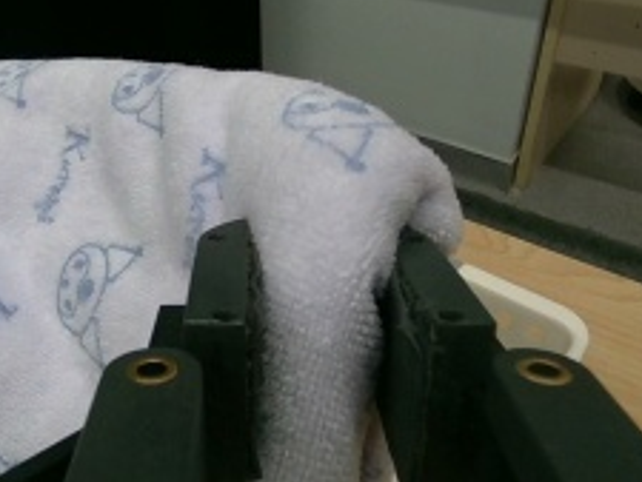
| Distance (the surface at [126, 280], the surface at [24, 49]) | 106.2 centimetres. |
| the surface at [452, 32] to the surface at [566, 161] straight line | 46.9 centimetres. |
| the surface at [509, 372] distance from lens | 7.2 centimetres. |
